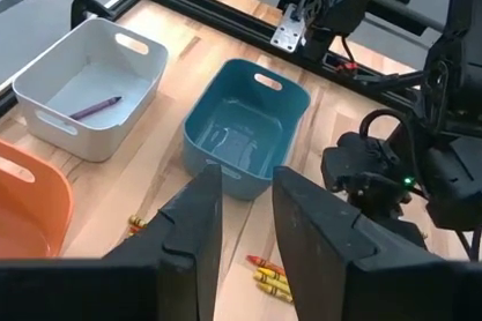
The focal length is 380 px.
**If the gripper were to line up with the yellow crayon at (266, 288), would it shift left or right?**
right

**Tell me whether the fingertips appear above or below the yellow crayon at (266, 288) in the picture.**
above

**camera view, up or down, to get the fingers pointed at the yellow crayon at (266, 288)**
down

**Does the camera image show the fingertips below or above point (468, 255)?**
above

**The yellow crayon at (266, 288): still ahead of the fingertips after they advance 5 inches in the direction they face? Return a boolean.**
true

